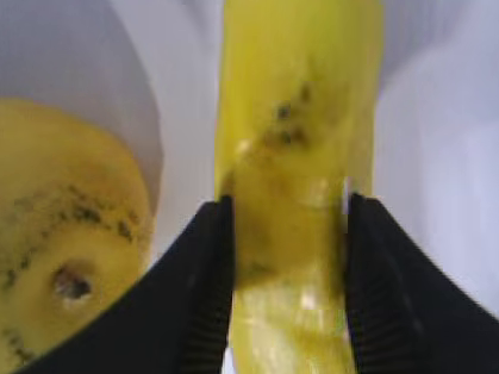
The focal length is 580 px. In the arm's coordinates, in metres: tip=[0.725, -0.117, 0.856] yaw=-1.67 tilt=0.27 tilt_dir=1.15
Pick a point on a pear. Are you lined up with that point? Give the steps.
Pear: at (18, 244)
Going straight down, the gripper lands at: (287, 239)
Offset right in the image: about -0.054 m
Offset up in the image: about -0.001 m
Image right, in the arm's axes = (cos(yaw), sin(yaw)) = (cos(-1.67), sin(-1.67)) = (-0.099, -0.995)
Image up, in the arm's axes = (-sin(yaw), cos(yaw)) = (0.995, -0.099)
Move = offset right * image right + offset up * image up = -0.054 * (-0.099, -0.995) + (-0.001) * (0.995, -0.099) = (0.004, 0.054) m
Target = tip + move = (0.725, -0.117) + (0.004, 0.054) = (0.729, -0.063) m
Distance to move = sqrt(0.004^2 + 0.054^2) = 0.054 m
Lined up (within 0.02 m)? 0.054 >= 0.02, so no
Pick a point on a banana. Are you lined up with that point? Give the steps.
Banana: at (297, 126)
Going straight down, the gripper lands at: (287, 239)
Offset right in the image: about 0.002 m
Offset up in the image: about 0.026 m
Image right, in the arm's axes = (cos(yaw), sin(yaw)) = (cos(-1.67), sin(-1.67)) = (-0.099, -0.995)
Image up, in the arm's axes = (-sin(yaw), cos(yaw)) = (0.995, -0.099)
Move = offset right * image right + offset up * image up = 0.002 * (-0.099, -0.995) + 0.026 * (0.995, -0.099) = (0.026, -0.005) m
Target = tip + move = (0.725, -0.117) + (0.026, -0.005) = (0.751, -0.122) m
Distance to move = sqrt(0.026^2 + (-0.005)^2) = 0.026 m
Lined up (within 0.02 m)? 0.026 >= 0.02, so no
